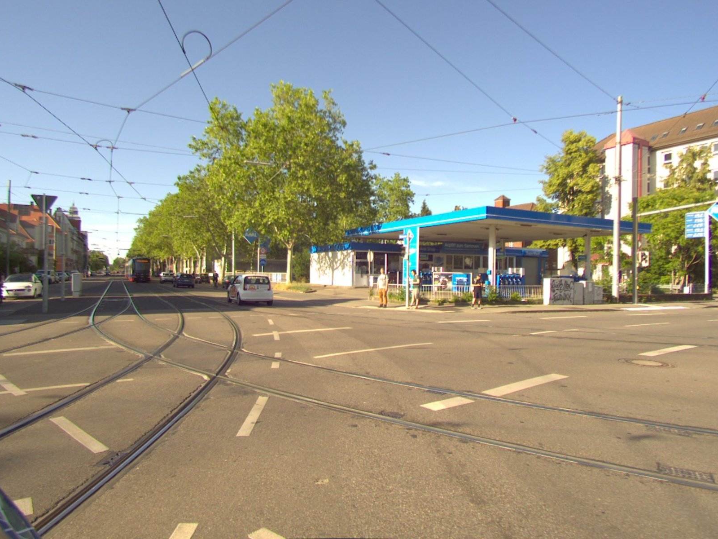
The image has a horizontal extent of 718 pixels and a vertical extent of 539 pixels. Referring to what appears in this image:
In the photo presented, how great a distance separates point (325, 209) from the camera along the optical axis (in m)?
37.2

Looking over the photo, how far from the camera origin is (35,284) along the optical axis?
26461 millimetres

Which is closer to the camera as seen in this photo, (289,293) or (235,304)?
(235,304)

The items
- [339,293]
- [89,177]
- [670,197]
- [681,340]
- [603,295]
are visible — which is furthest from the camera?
[670,197]

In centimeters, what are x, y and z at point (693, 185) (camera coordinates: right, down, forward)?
(3331, -812, 4578)

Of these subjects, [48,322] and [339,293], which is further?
[339,293]

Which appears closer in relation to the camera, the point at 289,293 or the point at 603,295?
the point at 603,295

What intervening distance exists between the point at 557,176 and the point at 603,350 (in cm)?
5554

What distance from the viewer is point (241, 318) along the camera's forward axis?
13970 mm

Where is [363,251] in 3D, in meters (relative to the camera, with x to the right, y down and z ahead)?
(0.38, -1.59, 40.19)

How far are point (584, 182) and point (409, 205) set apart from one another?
96.7 feet

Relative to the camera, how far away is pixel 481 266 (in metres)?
47.0

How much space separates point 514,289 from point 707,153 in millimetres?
37743

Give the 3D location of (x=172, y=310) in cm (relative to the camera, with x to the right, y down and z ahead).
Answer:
(-707, 151, 1675)

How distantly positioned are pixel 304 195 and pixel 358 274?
27.2 feet

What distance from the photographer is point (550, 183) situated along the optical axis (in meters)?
59.1

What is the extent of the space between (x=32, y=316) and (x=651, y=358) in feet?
54.0

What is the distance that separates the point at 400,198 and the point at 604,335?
6668cm

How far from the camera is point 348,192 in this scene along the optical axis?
1396 inches

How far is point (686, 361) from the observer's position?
7678 millimetres

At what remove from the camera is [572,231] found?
32.7 meters

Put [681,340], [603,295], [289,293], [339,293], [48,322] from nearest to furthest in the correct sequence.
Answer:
[681,340] < [48,322] < [603,295] < [339,293] < [289,293]

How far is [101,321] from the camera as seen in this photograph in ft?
41.5
